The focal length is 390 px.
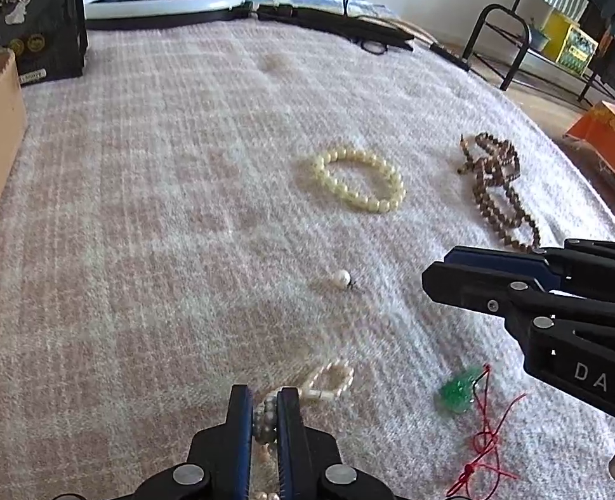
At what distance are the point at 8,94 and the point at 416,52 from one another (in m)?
0.504

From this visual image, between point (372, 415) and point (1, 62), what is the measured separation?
0.991ft

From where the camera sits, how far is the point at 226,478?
68 millimetres

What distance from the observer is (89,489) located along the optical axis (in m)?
0.107

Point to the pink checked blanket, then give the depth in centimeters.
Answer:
(158, 165), 22.1 centimeters

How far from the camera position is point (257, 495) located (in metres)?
0.122

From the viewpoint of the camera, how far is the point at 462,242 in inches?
9.54

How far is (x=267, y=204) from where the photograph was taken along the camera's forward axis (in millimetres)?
219

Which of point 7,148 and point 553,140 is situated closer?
point 7,148

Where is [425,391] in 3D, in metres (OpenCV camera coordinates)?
(0.057, 0.064, 0.170)

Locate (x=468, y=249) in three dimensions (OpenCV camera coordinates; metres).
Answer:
(0.078, -0.002, 0.179)

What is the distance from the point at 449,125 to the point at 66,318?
0.352 m

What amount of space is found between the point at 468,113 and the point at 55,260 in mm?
407

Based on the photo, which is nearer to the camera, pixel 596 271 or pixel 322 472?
pixel 322 472

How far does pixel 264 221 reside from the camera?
210mm

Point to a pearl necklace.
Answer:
(325, 382)

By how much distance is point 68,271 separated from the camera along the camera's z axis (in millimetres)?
161

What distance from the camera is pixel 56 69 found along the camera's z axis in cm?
26.6

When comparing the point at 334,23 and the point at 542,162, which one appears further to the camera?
the point at 334,23
